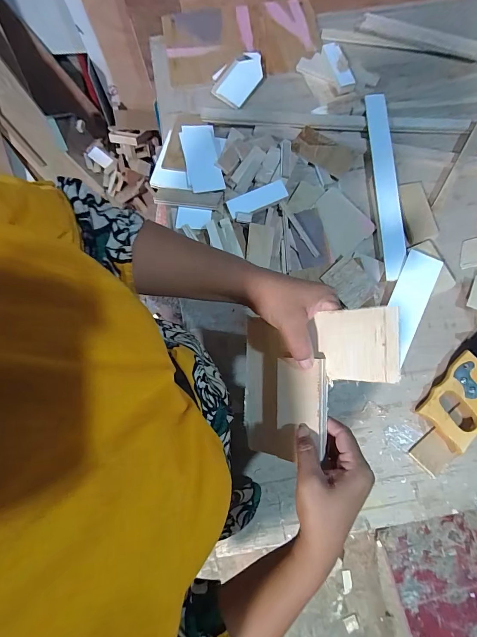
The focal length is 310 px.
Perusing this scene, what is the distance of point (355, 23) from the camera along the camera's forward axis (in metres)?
0.781

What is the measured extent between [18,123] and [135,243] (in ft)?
4.288

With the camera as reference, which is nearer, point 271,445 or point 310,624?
point 271,445

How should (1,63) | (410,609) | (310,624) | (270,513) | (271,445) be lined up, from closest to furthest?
(271,445), (270,513), (410,609), (310,624), (1,63)

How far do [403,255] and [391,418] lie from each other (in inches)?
11.81

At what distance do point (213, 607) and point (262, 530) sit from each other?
7.88 inches

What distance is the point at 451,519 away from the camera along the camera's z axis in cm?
87.4

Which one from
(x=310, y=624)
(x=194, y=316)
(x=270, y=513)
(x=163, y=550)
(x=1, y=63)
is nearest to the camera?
(x=163, y=550)

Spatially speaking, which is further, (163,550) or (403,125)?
(403,125)

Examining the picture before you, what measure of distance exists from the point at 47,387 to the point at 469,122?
2.941ft

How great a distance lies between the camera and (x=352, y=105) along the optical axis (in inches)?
28.40

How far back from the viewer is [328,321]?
0.314m

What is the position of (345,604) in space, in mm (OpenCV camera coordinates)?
(365, 972, 914)

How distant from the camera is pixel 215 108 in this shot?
0.738m

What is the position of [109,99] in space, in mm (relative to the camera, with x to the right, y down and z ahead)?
(-482, -822, 1386)

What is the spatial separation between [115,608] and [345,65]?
0.966 m

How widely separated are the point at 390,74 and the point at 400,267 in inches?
18.77

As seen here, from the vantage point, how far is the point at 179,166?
70.6cm

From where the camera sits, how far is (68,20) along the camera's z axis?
122.2cm

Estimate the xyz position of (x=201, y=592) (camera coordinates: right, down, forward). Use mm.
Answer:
(-40, 305, 316)

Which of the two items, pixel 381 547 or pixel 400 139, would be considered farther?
pixel 381 547

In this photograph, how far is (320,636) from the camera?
2.897 ft

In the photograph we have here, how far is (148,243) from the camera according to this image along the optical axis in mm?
351
